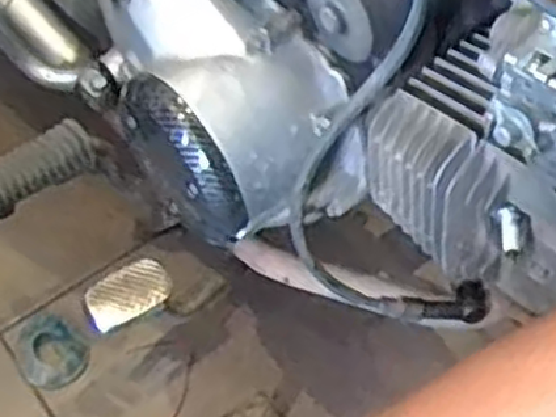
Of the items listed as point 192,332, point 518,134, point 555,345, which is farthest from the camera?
point 192,332

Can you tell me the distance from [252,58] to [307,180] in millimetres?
82

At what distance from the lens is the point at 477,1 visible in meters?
0.595

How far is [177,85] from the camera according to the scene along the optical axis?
56.9 cm

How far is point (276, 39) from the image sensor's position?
571 millimetres

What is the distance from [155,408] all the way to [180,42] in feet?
1.241

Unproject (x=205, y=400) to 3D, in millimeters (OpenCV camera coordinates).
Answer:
(-67, 178, 872)

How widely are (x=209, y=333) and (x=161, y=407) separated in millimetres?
86

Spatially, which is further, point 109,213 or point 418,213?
point 109,213

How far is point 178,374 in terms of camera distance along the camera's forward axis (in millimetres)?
886

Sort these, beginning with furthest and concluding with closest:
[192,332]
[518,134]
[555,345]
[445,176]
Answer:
[192,332] → [445,176] → [518,134] → [555,345]

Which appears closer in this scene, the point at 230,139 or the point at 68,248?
the point at 230,139

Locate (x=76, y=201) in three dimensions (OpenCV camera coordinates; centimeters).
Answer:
(-20.6, -0.7, 96.4)

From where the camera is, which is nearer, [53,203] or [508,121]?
[508,121]

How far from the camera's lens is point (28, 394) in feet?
2.857

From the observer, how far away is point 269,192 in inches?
22.91

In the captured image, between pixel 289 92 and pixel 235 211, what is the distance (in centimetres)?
8.1

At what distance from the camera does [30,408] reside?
34.01 inches

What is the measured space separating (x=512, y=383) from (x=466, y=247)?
0.349 meters

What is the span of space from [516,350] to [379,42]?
1.040ft

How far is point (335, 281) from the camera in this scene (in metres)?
0.627

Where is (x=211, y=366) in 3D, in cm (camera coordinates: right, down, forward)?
(-6.3, 15.0, 89.4)

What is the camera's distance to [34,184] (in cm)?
62.2
